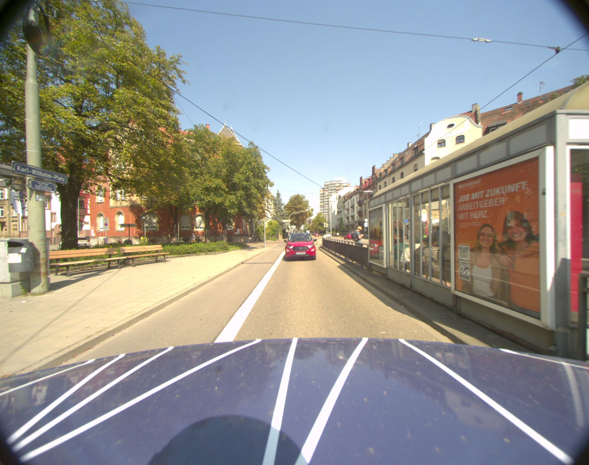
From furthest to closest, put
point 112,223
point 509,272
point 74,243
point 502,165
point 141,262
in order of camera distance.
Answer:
point 112,223 → point 74,243 → point 141,262 → point 502,165 → point 509,272

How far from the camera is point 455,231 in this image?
10.7ft

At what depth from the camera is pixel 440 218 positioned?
3.66 m

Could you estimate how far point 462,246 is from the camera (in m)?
3.11

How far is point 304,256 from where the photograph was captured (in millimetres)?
11825

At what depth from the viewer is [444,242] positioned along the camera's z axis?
364 cm

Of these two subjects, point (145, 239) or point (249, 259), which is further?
point (145, 239)

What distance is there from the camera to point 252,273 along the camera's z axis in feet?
29.6

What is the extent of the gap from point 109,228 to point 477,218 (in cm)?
3255

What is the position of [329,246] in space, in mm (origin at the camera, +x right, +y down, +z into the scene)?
(2666, 872, 16235)

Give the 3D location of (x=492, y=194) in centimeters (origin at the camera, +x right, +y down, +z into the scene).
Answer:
(252, -51, 265)

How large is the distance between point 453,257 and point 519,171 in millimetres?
1432

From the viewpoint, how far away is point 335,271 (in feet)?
29.1

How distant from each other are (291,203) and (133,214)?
127 ft

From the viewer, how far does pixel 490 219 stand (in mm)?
2669

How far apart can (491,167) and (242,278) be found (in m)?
7.46

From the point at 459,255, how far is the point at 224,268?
8.88m

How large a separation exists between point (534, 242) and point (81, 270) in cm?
1224

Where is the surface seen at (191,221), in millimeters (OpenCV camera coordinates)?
(-15906, -2005, 31670)

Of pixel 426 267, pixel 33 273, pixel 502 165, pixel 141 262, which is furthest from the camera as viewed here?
pixel 141 262

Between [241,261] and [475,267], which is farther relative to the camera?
[241,261]

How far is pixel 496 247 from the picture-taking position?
260 centimetres

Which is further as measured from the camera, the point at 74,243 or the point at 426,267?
the point at 74,243
